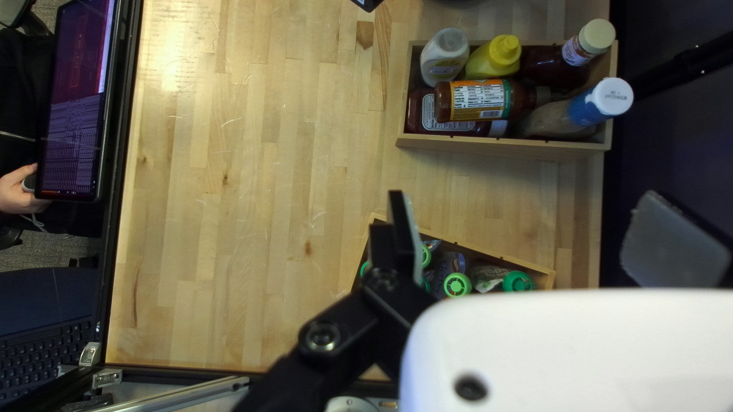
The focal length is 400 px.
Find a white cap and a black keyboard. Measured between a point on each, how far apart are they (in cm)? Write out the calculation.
White cap: pixel (612, 95), depth ≈ 42.7 cm
Black keyboard: pixel (36, 349), depth ≈ 80.2 cm
Difference in the image plane ≈ 100.3 cm
Depth difference = 80.2 - 42.7 = 37.5 cm
Total distance = √(difference in the image plane² + depth difference²) = √(100.3² + 37.5²) = 107.1 cm
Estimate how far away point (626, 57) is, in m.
0.834
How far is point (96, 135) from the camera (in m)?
0.638
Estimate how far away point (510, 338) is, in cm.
8.0
